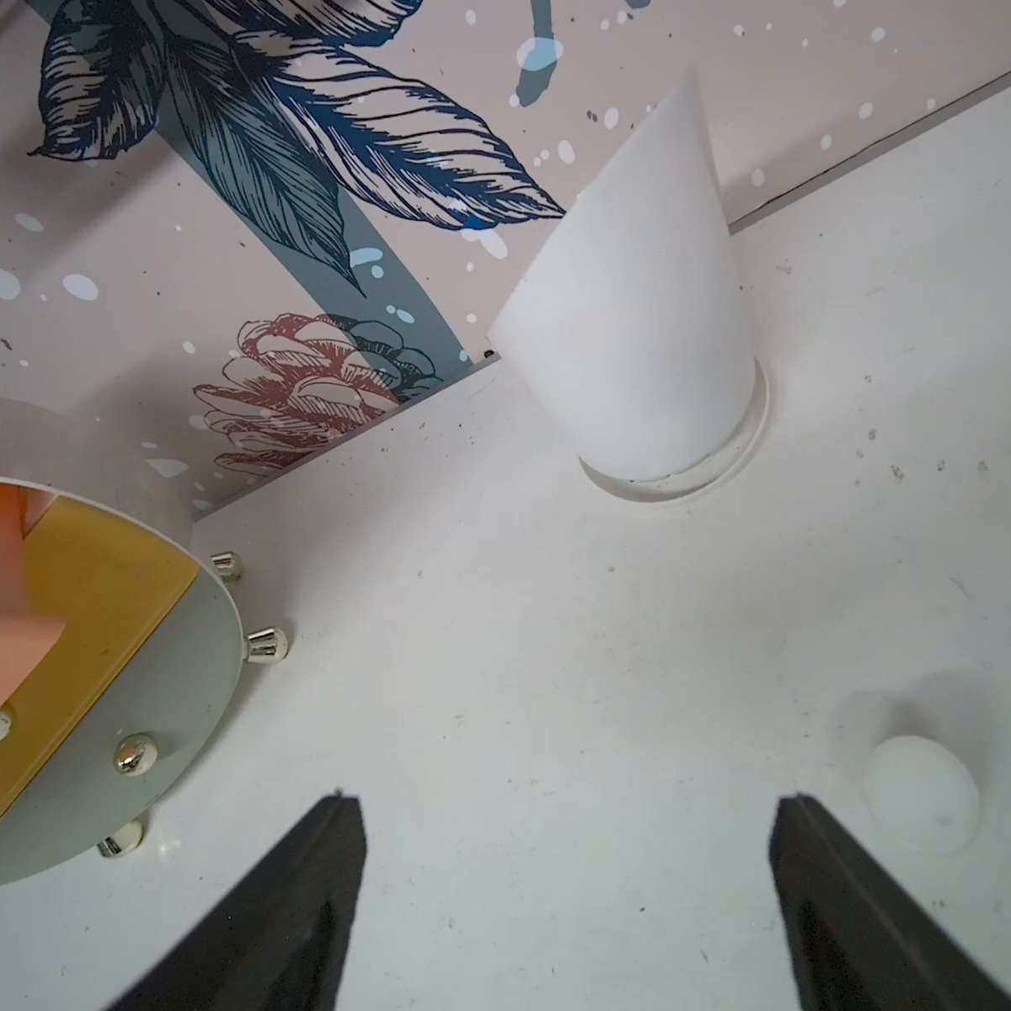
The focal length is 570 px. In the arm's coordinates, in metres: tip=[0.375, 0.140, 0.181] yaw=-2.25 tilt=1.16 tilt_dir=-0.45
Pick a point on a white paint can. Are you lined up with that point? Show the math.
White paint can: at (922, 793)
Where the gripper would land if lowered straight down: (768, 897)
Gap right in the image: about 0.061 m
Gap up in the image: about 0.023 m
Image right, in the arm's axes = (cos(yaw), sin(yaw)) = (cos(-2.25), sin(-2.25)) = (-0.628, -0.778)
Image up, in the arm's axes = (-sin(yaw), cos(yaw)) = (0.778, -0.628)
Move = gap right * image right + gap up * image up = 0.061 * (-0.628, -0.778) + 0.023 * (0.778, -0.628) = (-0.020, -0.062) m
New position = tip + move = (0.375, 0.140) + (-0.020, -0.062) = (0.355, 0.078) m
Distance to move = sqrt((-0.020)^2 + (-0.062)^2) = 0.065 m
Lined up (within 0.02 m)? 0.065 >= 0.02, so no
